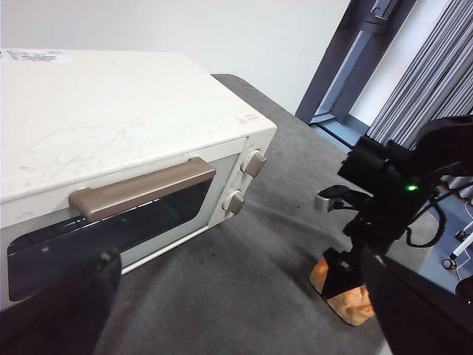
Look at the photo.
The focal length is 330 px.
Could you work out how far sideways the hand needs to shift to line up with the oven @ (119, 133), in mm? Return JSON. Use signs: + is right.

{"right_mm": -112}

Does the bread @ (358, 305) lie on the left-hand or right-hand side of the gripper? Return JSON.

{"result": "right"}

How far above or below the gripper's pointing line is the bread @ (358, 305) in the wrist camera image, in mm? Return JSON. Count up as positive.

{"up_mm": -269}

